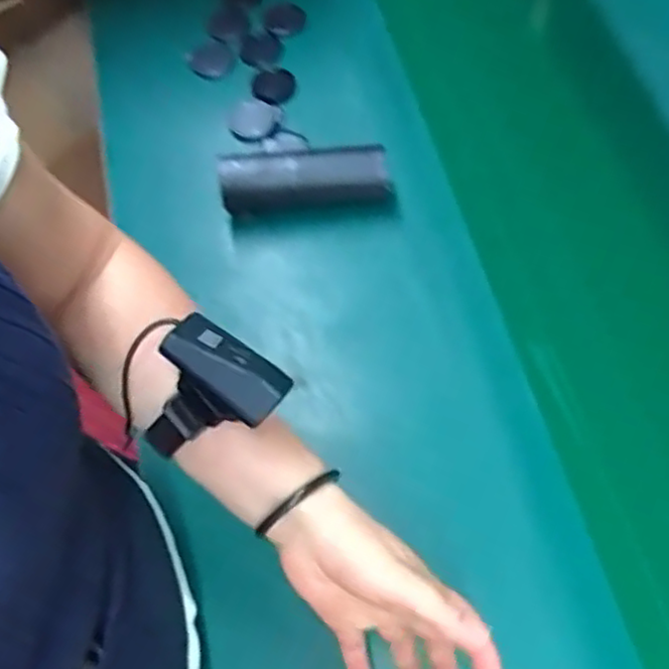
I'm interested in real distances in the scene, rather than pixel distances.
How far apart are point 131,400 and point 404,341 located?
294 mm

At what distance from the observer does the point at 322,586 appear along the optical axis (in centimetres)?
40.9

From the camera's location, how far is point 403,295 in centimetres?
65.2

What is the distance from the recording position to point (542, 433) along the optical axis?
0.59m

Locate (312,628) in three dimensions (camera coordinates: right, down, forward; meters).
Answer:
(-0.017, 0.235, 0.556)

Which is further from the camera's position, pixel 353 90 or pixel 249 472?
pixel 353 90

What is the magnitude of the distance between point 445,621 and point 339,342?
313mm

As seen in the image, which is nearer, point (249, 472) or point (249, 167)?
point (249, 472)

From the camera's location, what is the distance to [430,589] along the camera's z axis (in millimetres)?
376

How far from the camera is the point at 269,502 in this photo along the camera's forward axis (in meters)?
0.40

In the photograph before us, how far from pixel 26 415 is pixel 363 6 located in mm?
752

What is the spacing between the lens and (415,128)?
74.7 cm

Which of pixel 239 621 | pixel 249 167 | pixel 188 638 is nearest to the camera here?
pixel 188 638

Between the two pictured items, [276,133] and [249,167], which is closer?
[249,167]

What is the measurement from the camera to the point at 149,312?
40.9 centimetres

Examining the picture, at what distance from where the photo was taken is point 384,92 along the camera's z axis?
0.78m

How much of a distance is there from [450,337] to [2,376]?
445 millimetres

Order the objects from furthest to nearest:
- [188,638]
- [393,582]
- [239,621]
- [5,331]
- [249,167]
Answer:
[249,167] → [239,621] → [188,638] → [393,582] → [5,331]

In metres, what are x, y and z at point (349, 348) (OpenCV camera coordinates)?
(0.013, 0.013, 0.640)

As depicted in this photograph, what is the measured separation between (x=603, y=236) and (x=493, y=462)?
0.33 metres

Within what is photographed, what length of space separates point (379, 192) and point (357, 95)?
167 millimetres

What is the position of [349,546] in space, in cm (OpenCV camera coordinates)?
(0.8, 11.9, 38.9)

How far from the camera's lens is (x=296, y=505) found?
0.40 metres
